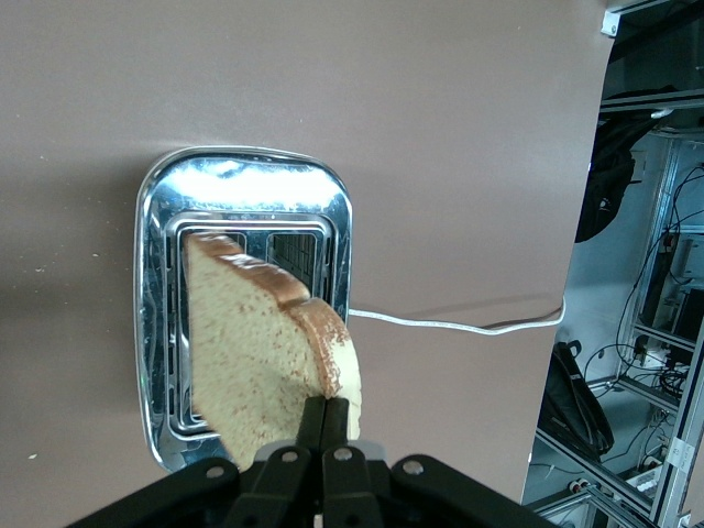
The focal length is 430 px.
1. Point (222, 303) vs point (503, 504), which is nearer the lens? Return JSON.
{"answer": "point (503, 504)"}
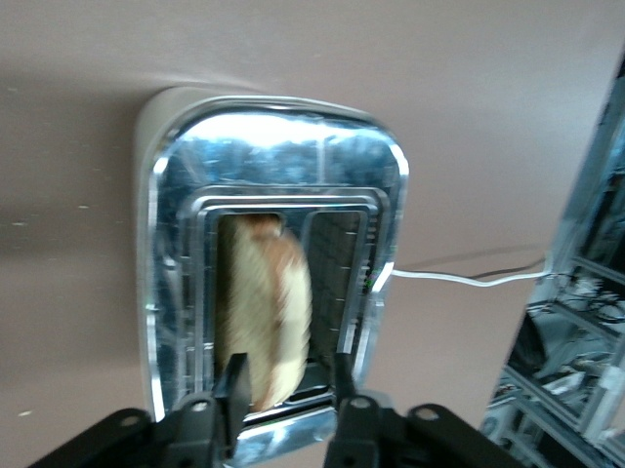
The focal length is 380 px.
2. Point (45, 260) vs point (147, 279), which is nearer the lens? Return JSON.
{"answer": "point (147, 279)"}
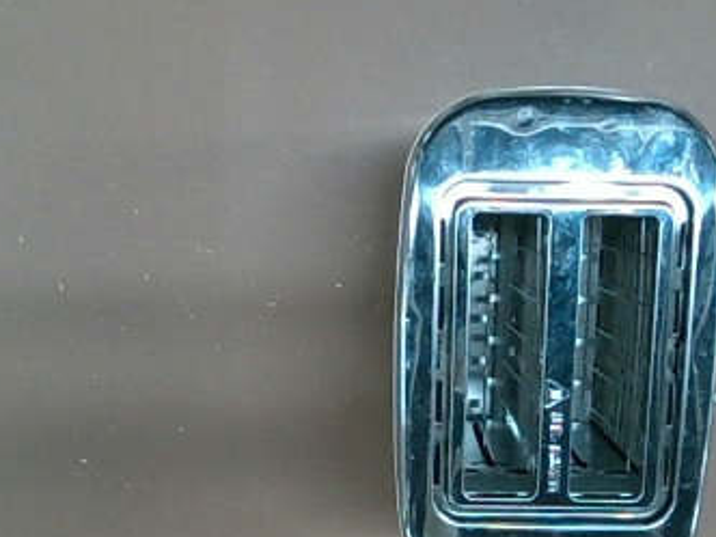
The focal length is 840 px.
3. Point (626, 356) vs point (7, 281), which is nearer the lens? Return JSON.
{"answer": "point (626, 356)"}
